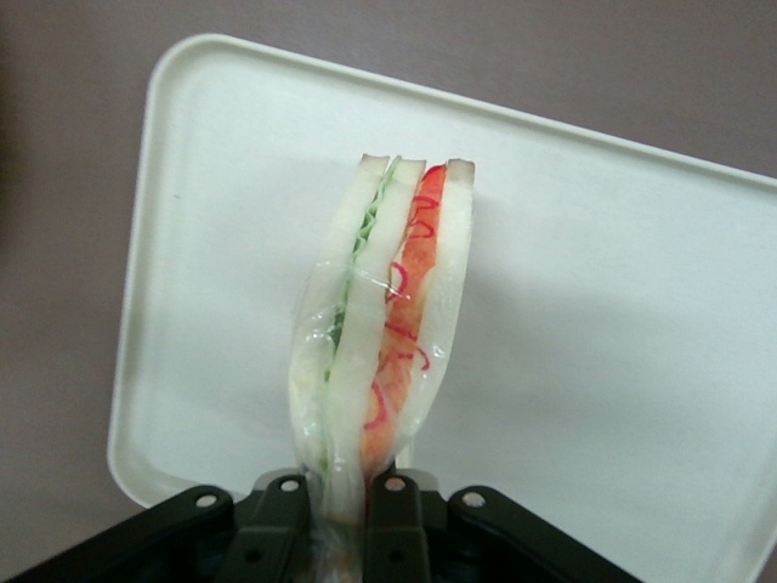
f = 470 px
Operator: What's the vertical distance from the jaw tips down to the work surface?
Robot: I'd estimate 101 millimeters.
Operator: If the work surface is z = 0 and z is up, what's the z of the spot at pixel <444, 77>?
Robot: It's 0 millimeters up.
